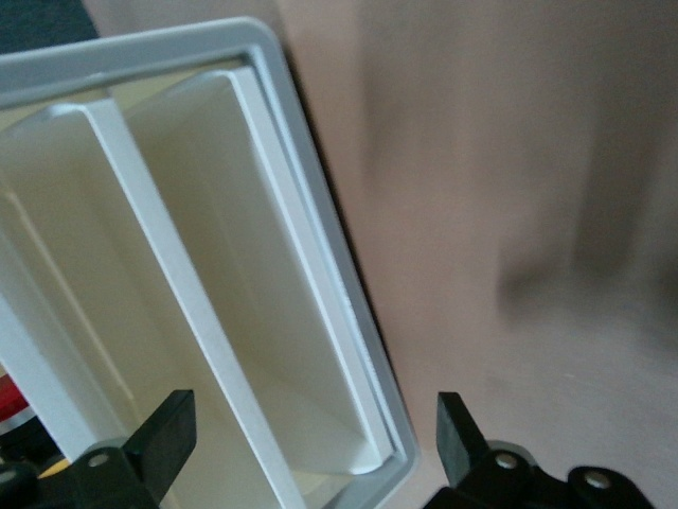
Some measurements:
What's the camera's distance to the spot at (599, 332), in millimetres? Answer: 135 mm
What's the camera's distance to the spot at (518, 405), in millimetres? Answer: 181 mm
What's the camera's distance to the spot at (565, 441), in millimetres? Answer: 168 mm
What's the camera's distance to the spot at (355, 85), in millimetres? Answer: 177 mm
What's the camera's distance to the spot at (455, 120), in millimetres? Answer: 145 mm
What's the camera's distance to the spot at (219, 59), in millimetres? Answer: 188 mm
